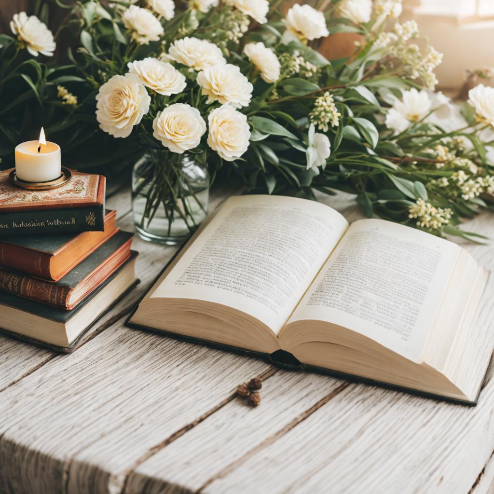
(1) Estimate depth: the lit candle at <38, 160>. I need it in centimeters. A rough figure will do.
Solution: 81 centimeters
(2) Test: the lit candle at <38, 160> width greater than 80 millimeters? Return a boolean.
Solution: false
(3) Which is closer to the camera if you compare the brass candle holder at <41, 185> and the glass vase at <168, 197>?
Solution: the brass candle holder
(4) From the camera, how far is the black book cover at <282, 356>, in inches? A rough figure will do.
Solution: 33 inches
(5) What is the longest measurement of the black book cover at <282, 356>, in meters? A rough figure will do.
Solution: 0.33 meters
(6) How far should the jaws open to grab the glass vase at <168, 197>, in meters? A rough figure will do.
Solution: 0.08 meters
